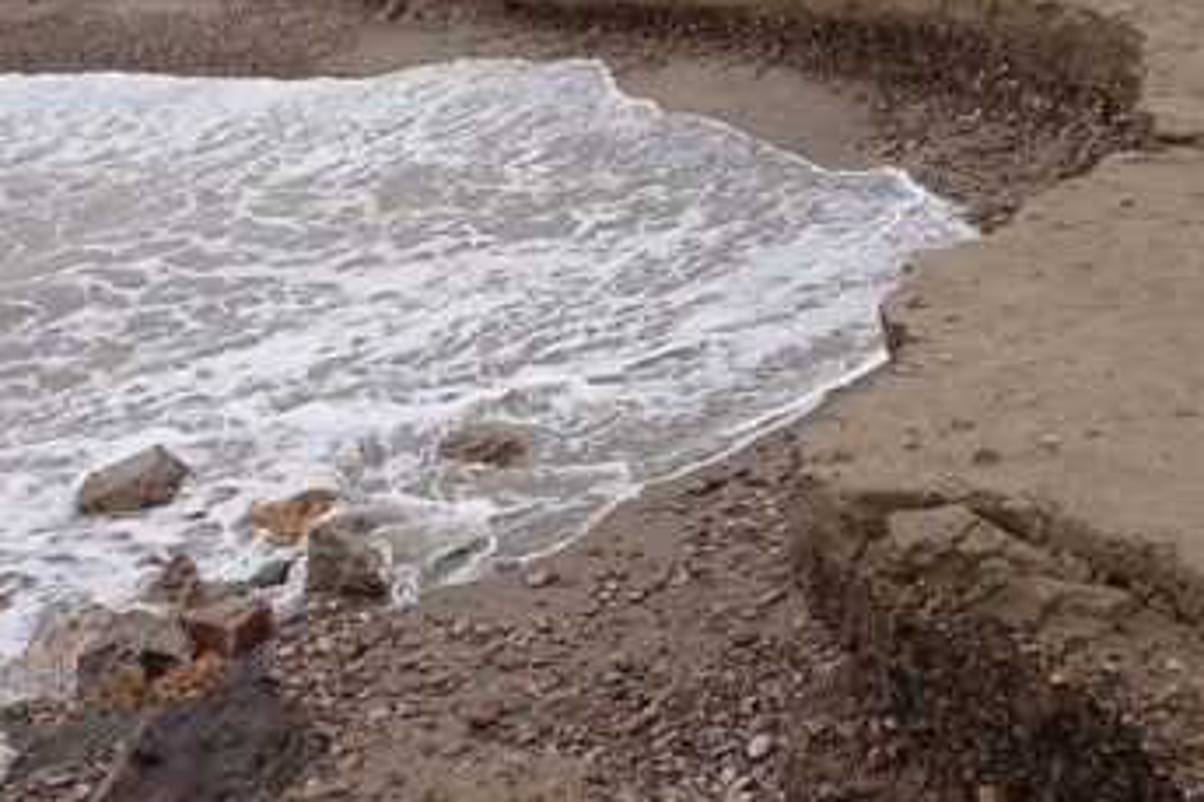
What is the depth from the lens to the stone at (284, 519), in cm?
507.8
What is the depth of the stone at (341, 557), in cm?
452.7
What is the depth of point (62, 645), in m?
4.414
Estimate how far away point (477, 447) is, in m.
5.363
